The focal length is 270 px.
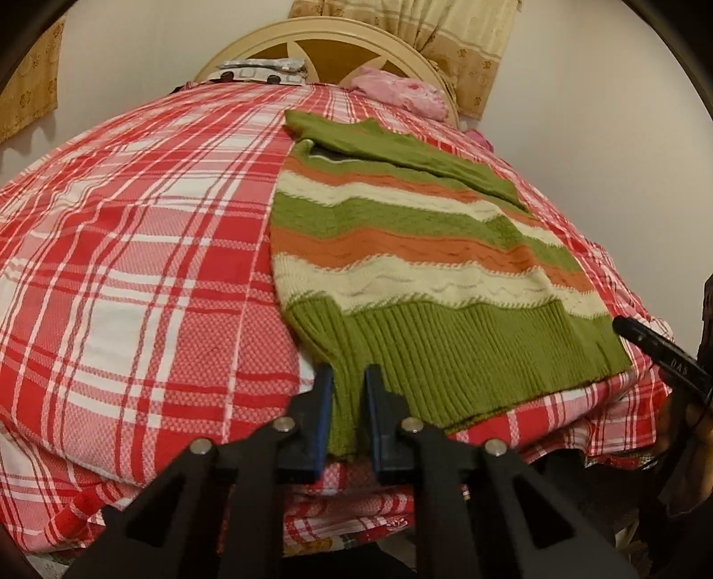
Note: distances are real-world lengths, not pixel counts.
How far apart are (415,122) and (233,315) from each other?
104.0cm

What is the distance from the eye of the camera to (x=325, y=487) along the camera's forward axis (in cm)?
9.9

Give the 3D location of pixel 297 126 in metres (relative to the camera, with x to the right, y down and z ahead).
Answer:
(-0.075, -0.263, 0.335)

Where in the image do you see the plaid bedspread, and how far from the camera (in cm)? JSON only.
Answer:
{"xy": [133, 249], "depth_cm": 14.1}

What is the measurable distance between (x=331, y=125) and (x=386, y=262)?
33.5 cm

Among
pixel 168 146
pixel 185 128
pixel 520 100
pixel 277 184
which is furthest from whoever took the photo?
pixel 520 100

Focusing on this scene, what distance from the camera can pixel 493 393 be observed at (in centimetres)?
13.2

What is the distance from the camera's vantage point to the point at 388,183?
272mm

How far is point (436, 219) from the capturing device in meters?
0.24

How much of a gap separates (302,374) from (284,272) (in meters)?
0.06

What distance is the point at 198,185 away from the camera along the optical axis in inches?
8.16

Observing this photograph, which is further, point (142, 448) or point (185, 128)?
point (185, 128)

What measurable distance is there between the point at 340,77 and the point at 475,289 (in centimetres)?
186.0

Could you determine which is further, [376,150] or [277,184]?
[376,150]

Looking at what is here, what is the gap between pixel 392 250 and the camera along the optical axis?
0.604 feet

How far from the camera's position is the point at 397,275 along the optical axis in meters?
0.17

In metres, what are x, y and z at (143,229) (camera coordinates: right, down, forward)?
(-0.152, -0.056, 0.154)

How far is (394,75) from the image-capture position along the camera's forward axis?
4.007 ft
